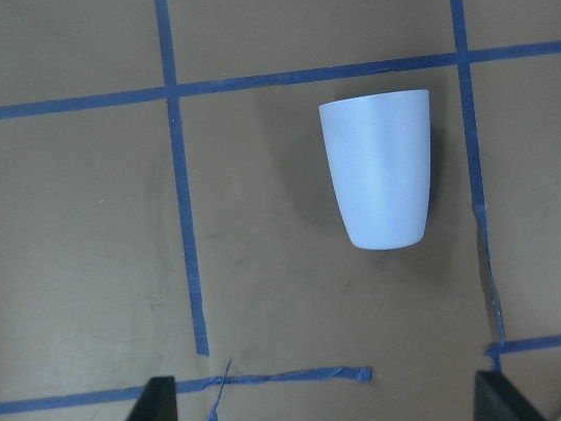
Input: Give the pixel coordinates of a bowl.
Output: I can't find the bowl in this picture.
